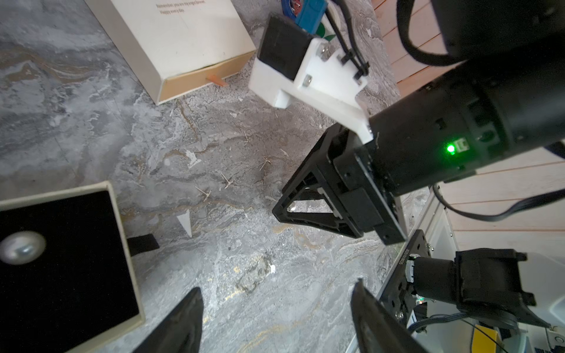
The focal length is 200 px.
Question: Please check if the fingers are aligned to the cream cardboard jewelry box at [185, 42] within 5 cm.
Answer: no

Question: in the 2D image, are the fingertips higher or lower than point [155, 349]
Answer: higher

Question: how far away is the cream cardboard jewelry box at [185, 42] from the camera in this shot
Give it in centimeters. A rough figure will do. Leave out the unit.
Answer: 14

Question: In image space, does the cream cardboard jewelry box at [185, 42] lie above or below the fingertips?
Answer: above

